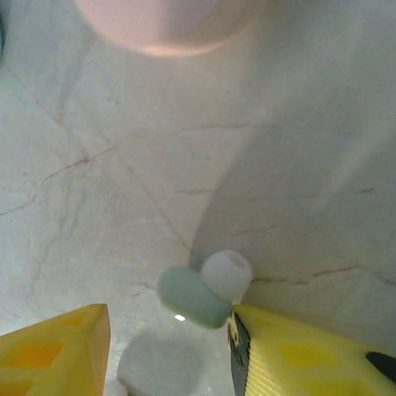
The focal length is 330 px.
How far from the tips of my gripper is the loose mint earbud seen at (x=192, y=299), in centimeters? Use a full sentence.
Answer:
The gap from the gripper tips to the loose mint earbud seen at (x=192, y=299) is around 1.0 cm.
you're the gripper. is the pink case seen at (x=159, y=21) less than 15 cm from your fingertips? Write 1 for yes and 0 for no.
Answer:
1
